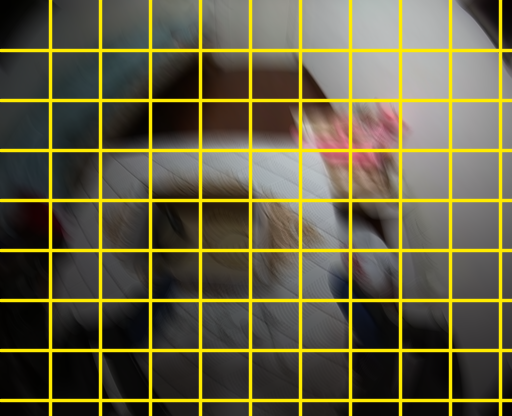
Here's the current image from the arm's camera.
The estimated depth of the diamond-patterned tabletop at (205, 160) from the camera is 0.385 m.
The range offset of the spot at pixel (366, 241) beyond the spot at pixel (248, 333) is 0.388 m.
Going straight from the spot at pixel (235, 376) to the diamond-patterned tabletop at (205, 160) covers 0.388 m.
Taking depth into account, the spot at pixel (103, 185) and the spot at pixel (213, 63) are 2.240 m apart.
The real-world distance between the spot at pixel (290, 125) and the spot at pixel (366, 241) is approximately 0.877 m.
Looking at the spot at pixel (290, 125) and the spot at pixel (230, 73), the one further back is the spot at pixel (230, 73).
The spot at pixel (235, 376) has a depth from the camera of 0.205 m.
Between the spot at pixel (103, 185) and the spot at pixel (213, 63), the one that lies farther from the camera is the spot at pixel (213, 63).
